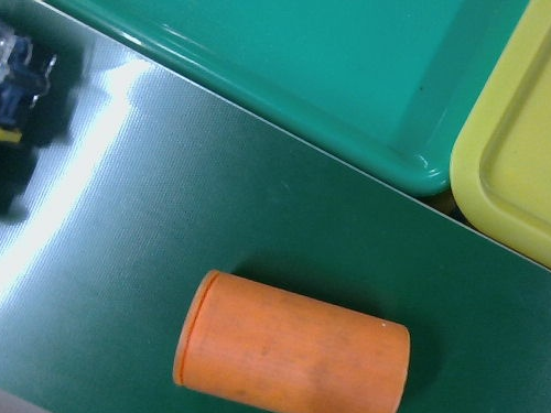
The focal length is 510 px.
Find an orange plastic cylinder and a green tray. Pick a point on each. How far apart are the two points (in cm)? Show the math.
Orange plastic cylinder: at (260, 346), depth ≈ 18.1 cm
Green tray: at (376, 82), depth ≈ 27.1 cm
Difference in the image plane ≈ 13.4 cm
Depth difference = 27.1 − 18.1 = 9.0 cm
Distance = √(difference in the image plane² + depth difference²) = √(13.4² + 9.0²) = 16.1 cm
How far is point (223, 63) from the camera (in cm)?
25.9
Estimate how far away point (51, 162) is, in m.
0.206
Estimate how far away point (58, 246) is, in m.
0.210
